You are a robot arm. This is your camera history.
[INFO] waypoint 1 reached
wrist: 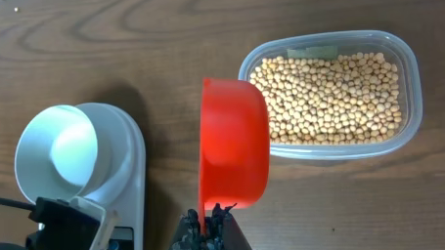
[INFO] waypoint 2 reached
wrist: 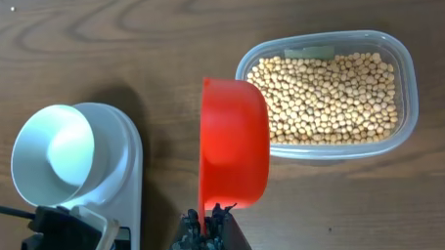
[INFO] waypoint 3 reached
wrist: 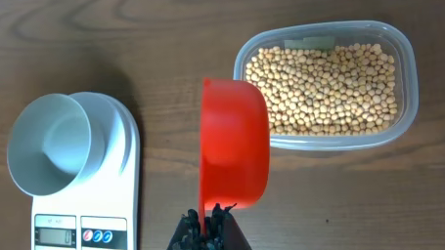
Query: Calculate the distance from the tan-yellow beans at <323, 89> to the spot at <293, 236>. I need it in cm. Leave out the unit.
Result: 15.9
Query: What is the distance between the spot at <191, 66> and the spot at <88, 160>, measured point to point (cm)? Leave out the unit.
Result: 17.6
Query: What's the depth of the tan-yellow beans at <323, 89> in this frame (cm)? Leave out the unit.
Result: 31.7
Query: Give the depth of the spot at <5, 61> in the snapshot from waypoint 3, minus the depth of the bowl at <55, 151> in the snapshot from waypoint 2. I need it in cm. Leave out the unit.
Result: 10.4
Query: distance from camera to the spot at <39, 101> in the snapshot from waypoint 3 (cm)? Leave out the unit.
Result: 36.1
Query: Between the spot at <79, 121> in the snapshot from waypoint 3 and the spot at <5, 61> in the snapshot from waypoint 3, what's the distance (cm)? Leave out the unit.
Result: 24.0
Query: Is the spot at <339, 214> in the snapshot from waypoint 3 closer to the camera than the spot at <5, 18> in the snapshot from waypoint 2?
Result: yes
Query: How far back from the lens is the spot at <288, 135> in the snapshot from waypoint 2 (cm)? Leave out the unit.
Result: 31.6
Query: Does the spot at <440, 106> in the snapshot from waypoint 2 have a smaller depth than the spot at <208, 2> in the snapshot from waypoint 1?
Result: yes
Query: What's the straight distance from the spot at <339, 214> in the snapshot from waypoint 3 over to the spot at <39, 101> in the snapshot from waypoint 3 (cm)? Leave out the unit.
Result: 36.1
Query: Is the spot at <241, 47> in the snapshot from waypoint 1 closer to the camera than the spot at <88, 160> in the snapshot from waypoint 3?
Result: no
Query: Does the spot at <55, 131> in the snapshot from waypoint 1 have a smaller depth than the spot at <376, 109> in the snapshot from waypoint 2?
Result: no
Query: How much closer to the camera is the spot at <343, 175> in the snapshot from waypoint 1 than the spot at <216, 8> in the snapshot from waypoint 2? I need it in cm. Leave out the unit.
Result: 8.6
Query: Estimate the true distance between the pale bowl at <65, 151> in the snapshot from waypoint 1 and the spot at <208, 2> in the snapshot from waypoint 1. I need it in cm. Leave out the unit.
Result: 28.2
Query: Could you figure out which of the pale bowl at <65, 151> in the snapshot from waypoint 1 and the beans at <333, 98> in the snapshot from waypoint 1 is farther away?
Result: pale bowl
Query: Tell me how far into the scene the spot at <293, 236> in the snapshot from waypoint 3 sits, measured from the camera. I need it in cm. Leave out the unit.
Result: 34.6
